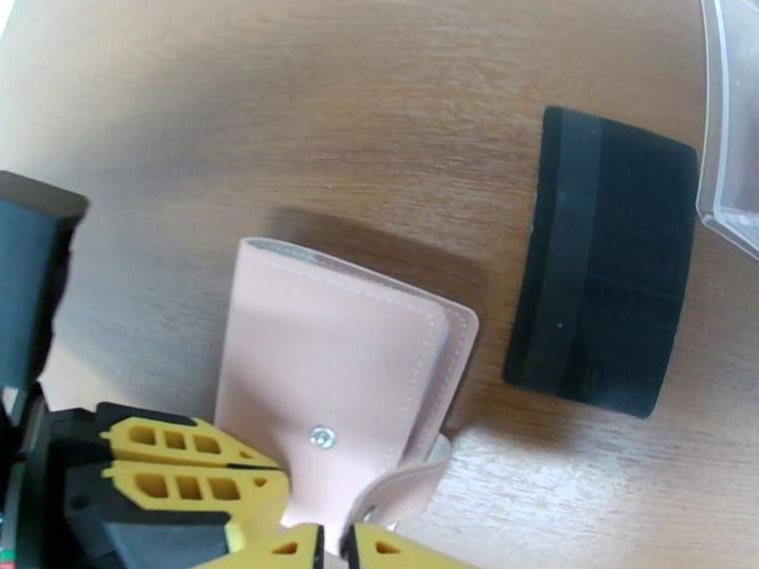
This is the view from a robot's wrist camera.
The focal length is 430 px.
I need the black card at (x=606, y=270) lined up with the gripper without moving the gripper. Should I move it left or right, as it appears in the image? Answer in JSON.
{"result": "left"}
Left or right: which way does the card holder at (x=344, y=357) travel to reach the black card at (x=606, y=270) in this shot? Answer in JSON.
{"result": "right"}
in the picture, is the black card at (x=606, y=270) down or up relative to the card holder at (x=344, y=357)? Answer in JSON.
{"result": "up"}
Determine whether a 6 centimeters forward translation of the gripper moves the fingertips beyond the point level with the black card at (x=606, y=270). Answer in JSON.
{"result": true}
